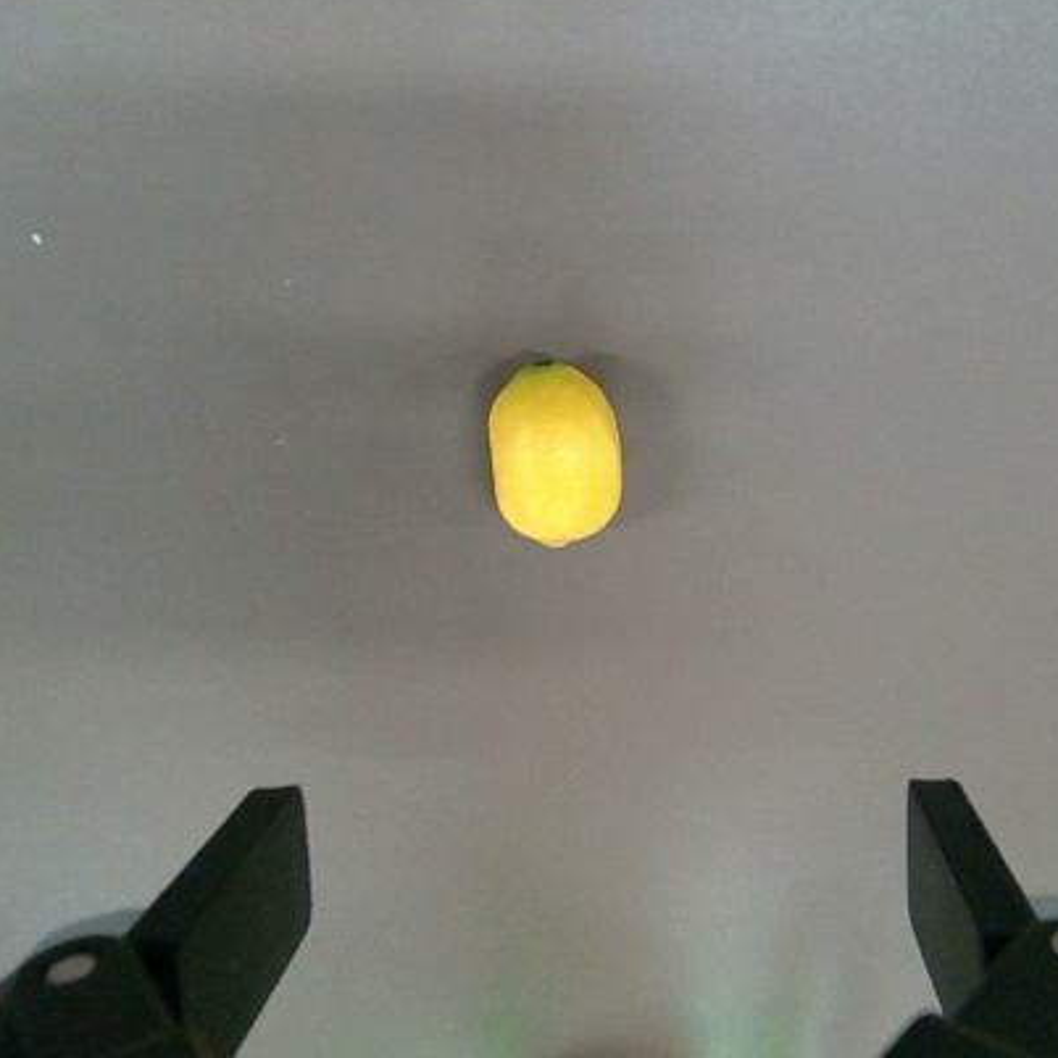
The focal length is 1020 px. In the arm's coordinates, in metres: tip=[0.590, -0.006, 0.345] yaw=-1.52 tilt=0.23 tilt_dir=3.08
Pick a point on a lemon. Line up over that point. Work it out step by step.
Lemon: at (554, 438)
Spot straight below the gripper: (662, 309)
Gap right in the picture: about -0.047 m
Gap up in the picture: about -0.045 m
Picture right, in the arm's axes = (cos(yaw), sin(yaw)) = (cos(-1.52), sin(-1.52)) = (0.051, -0.999)
Picture up, in the arm's axes = (-sin(yaw), cos(yaw)) = (0.999, 0.051)
Move = gap right * picture right + gap up * picture up = -0.047 * (0.051, -0.999) + (-0.045) * (0.999, 0.051) = (-0.047, 0.045) m
New position = tip + move = (0.590, -0.006) + (-0.047, 0.045) = (0.543, 0.039) m
Distance to move = sqrt((-0.047)^2 + 0.045^2) = 0.065 m
Lined up before the move (within 0.02 m)? 0.065 >= 0.02, so no
